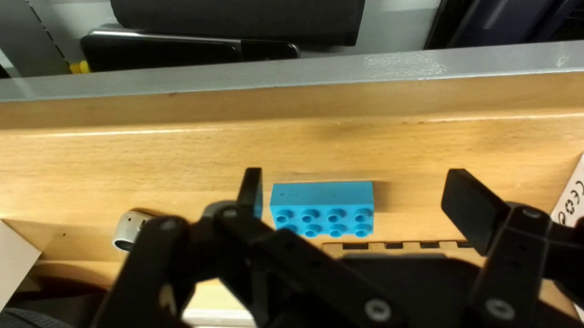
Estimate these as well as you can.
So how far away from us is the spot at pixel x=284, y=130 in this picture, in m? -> 0.188
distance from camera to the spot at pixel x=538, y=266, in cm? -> 8.3
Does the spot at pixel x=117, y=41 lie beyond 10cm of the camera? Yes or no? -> yes
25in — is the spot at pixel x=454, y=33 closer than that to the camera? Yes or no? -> yes
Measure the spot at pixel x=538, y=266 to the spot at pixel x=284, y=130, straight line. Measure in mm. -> 131
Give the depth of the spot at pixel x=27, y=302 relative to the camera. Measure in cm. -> 32.8
